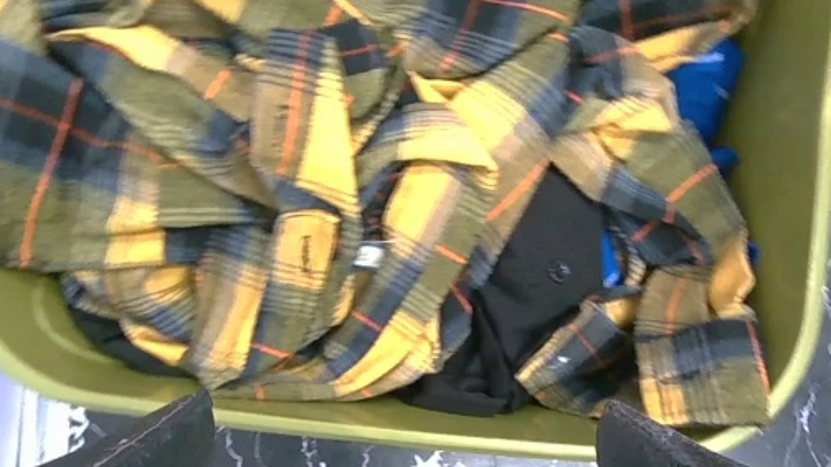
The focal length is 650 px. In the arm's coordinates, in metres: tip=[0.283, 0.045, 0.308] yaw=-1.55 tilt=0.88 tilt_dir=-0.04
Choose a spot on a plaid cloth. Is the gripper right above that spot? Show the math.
Plaid cloth: pixel (166, 114)
Where the gripper would land: (384, 366)
Error right in the picture ≈ -0.098 m
Error up in the picture ≈ 0.113 m
Picture right, in the arm's axes = (cos(yaw), sin(yaw)) = (cos(-1.55), sin(-1.55)) = (0.021, -1.000)
Picture up, in the arm's axes = (-sin(yaw), cos(yaw)) = (1.000, 0.021)
Move = error right × picture right + error up × picture up = -0.098 × (0.021, -1.000) + 0.113 × (1.000, 0.021) = (0.111, 0.100) m
New position = tip + move = (0.283, 0.045) + (0.111, 0.100) = (0.394, 0.145) m
Distance to move = √(0.111² + 0.100²) = 0.149 m
Lined up (within 0.02 m)? 0.149 ≥ 0.02, so no
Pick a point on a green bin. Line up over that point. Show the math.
Green bin: pixel (782, 129)
Where the gripper would land: (384, 366)
Error right in the picture ≈ 0.190 m
Error up in the picture ≈ 0.114 m
Picture right, in the arm's axes = (cos(yaw), sin(yaw)) = (cos(-1.55), sin(-1.55)) = (0.021, -1.000)
Picture up, in the arm's axes = (-sin(yaw), cos(yaw)) = (1.000, 0.021)
Move = error right × picture right + error up × picture up = 0.190 × (0.021, -1.000) + 0.114 × (1.000, 0.021) = (0.118, -0.188) m
New position = tip + move = (0.283, 0.045) + (0.118, -0.188) = (0.401, -0.143) m
Distance to move = √(0.118² + (-0.188)²) = 0.222 m
Already lined up (within 0.02 m)? 0.222 ≥ 0.02, so no
